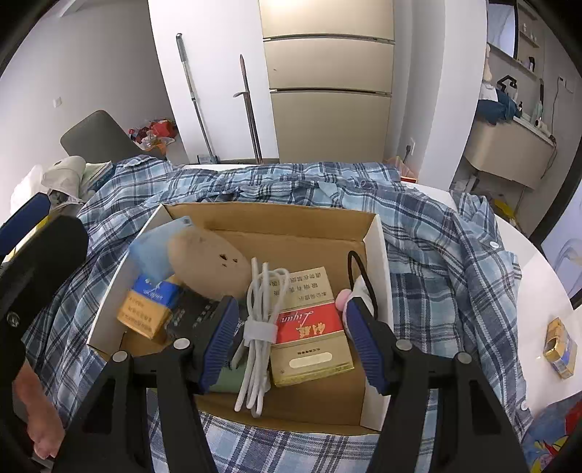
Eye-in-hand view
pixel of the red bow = Not visible.
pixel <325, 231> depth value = 22 centimetres.
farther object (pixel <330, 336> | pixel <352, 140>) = Pixel <352, 140>.
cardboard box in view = Yes.
